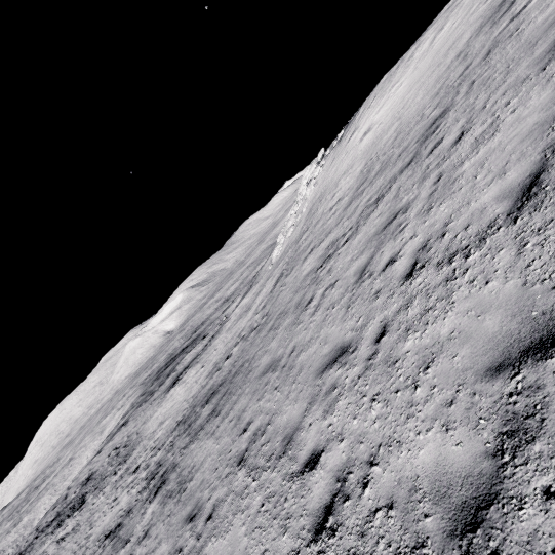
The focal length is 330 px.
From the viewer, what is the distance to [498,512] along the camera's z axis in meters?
2.63

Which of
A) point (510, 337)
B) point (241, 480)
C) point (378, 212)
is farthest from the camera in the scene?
point (378, 212)

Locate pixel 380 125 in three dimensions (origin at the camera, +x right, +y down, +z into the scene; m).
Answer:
(5.25, -7.75, 16.11)

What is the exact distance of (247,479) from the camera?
7124 millimetres

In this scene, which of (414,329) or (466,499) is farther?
(414,329)

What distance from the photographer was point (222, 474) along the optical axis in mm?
8661

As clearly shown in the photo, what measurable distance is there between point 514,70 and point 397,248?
16.6 feet

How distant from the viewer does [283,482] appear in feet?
19.0

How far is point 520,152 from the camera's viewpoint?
5.09 metres

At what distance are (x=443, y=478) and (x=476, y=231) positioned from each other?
3.52 meters

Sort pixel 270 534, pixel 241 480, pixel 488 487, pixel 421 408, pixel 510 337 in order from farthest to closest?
pixel 241 480, pixel 270 534, pixel 421 408, pixel 510 337, pixel 488 487

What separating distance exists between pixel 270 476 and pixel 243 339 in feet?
38.1

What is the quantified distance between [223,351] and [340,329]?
51.8 ft

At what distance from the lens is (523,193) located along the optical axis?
4.46m

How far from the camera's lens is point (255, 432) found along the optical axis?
8286 millimetres

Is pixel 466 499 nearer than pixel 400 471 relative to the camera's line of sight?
Yes

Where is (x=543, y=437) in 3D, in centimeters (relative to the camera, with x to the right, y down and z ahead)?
(217, 130, 262)

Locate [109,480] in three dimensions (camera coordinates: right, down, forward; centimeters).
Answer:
(-1323, 1603, 2754)

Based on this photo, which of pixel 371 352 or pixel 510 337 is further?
pixel 371 352

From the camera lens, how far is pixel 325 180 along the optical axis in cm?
2137

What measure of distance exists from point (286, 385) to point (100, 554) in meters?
14.9

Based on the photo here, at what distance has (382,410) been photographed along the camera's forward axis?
15.0 ft

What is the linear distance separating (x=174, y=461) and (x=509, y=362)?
14.9 m
